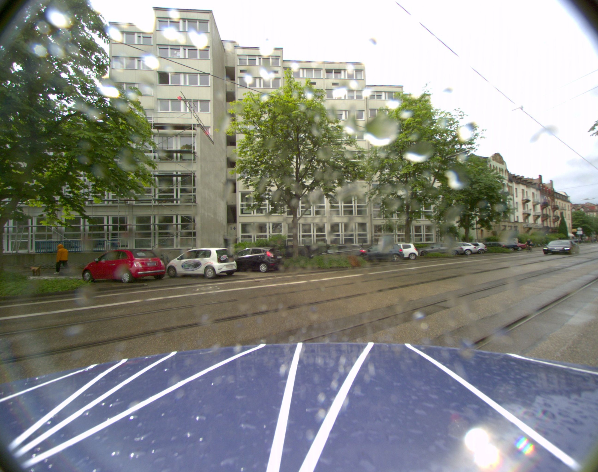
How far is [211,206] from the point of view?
66.8 ft

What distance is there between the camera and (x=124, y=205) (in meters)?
17.0

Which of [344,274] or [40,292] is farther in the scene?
[344,274]

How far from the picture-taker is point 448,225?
112 feet

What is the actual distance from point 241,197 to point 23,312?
67.1 ft

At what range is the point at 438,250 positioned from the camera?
22.1 metres

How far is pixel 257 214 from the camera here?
25245 millimetres

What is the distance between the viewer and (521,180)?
54.3 metres

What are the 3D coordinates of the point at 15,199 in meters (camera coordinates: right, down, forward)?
(-11.34, -1.55, 8.38)

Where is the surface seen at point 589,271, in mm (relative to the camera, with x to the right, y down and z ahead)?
(14430, 1641, 10482)

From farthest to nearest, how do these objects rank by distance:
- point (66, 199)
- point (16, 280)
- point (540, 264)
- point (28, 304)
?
point (540, 264) > point (66, 199) > point (16, 280) > point (28, 304)

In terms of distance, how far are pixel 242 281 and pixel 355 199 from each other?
21.3 metres

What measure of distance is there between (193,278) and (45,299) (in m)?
5.21

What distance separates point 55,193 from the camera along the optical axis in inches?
369

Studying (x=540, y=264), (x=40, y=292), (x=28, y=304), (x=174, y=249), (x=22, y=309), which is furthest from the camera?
(x=174, y=249)

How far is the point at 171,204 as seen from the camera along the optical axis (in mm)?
18631

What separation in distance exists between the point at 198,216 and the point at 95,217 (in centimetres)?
821

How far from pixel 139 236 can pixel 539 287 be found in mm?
24377

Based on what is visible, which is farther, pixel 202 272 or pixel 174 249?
pixel 174 249

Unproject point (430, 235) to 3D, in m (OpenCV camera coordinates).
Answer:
(21.44, -0.51, 34.57)

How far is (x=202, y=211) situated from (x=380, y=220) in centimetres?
2435

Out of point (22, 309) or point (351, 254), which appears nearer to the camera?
point (22, 309)

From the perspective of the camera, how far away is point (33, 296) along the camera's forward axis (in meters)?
6.74
